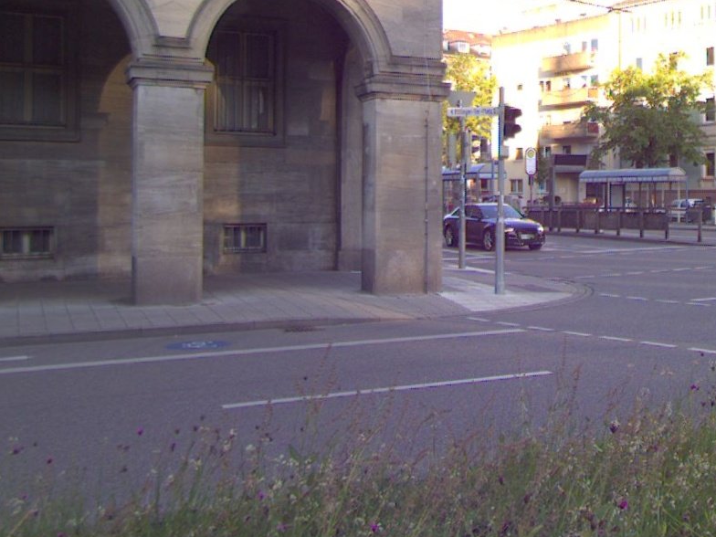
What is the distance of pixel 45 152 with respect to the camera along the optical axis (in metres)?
16.6

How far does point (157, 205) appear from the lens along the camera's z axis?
546 inches

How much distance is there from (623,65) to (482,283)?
4720 cm

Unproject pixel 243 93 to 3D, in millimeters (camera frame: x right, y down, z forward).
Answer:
(-2154, -3263, 17891)

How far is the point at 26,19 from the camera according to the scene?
54.3ft

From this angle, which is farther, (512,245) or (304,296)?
(512,245)

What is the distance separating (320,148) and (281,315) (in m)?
6.18

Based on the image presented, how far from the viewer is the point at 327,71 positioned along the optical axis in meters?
18.1

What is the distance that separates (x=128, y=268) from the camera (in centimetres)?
1417

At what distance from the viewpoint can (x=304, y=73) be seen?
17977mm

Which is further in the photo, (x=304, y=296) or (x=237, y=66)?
(x=237, y=66)

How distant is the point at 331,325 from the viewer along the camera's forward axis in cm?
1204

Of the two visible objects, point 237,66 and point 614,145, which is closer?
point 237,66

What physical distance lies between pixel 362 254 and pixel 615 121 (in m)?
48.6

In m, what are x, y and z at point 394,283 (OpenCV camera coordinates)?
(0.64, 0.24, 15.16)

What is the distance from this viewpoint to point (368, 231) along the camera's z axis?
15.0 meters

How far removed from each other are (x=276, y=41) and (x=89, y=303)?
6.61 m

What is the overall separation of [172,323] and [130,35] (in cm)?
419

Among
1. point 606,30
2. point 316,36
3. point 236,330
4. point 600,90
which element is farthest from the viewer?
point 606,30

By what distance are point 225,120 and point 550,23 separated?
6142cm

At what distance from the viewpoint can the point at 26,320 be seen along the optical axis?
39.7 ft

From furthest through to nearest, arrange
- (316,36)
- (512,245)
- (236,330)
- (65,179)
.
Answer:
(512,245) > (316,36) > (65,179) > (236,330)

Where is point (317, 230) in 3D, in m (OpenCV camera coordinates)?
(-0.74, -0.74, 18.32)
